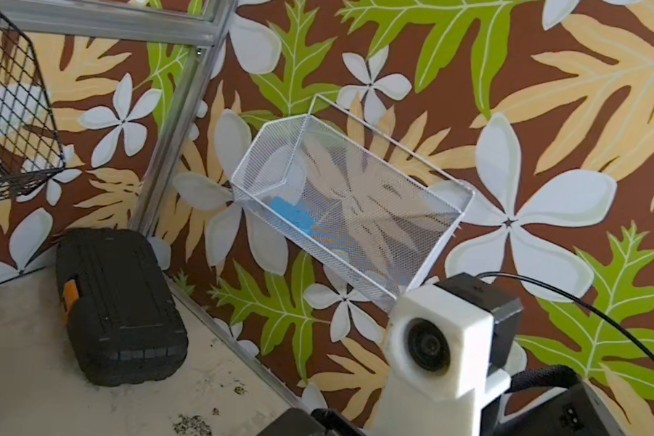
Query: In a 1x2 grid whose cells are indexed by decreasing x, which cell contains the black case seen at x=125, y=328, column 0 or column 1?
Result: column 1
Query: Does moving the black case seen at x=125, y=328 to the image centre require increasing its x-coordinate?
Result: yes
